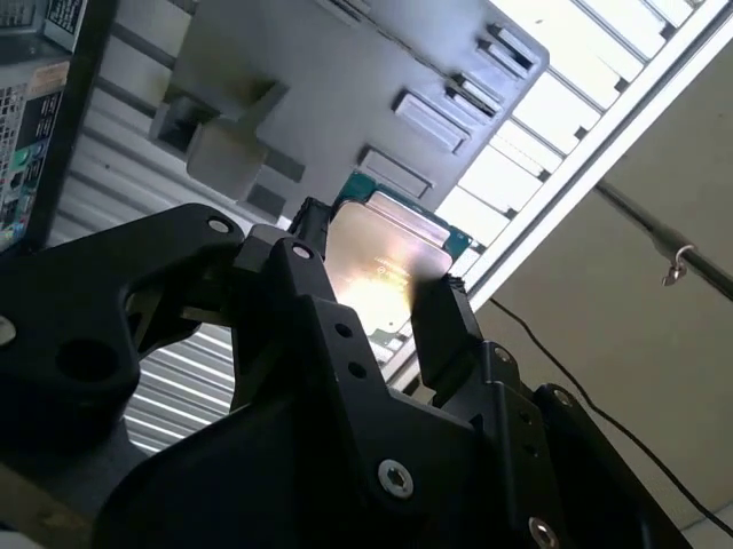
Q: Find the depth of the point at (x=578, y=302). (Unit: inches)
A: 56.0 inches.
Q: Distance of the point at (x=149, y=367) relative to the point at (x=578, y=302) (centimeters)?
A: 131.0 centimeters.
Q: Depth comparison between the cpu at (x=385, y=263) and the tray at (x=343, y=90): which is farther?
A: The tray.
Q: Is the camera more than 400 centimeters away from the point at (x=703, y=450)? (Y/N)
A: N.
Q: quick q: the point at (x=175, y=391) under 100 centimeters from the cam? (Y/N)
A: Y.
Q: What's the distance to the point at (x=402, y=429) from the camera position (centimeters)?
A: 7.1 centimeters.
